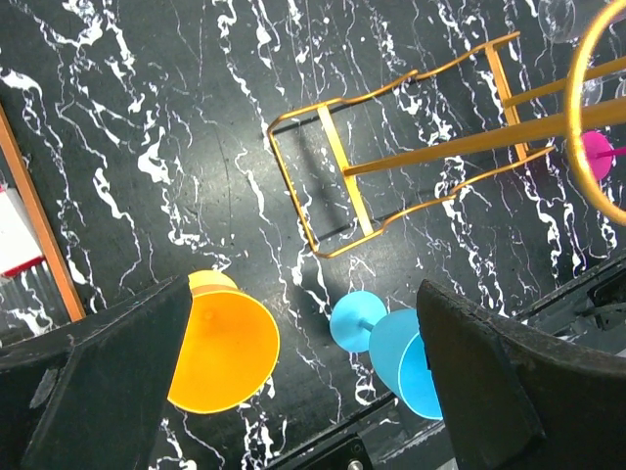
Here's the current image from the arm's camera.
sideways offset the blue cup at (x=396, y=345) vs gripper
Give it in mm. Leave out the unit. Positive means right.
73

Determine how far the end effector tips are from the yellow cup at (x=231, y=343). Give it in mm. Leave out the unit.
195

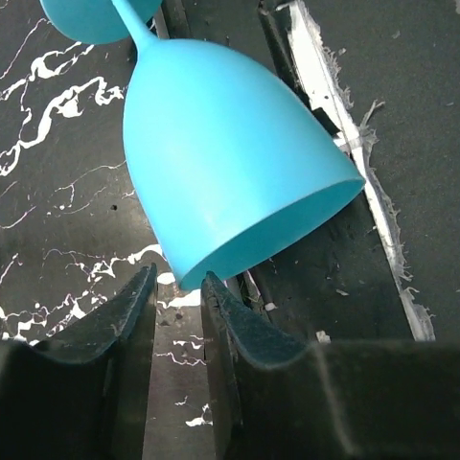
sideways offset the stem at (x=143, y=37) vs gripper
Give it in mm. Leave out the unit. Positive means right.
-16

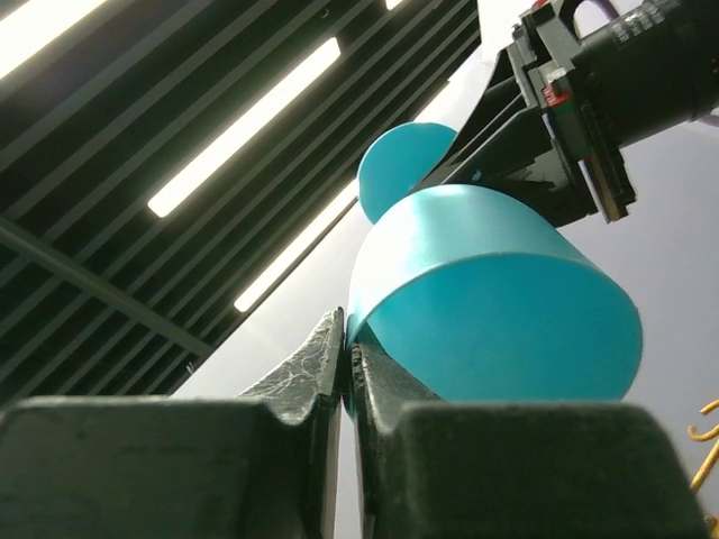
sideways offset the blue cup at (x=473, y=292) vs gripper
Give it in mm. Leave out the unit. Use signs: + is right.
46

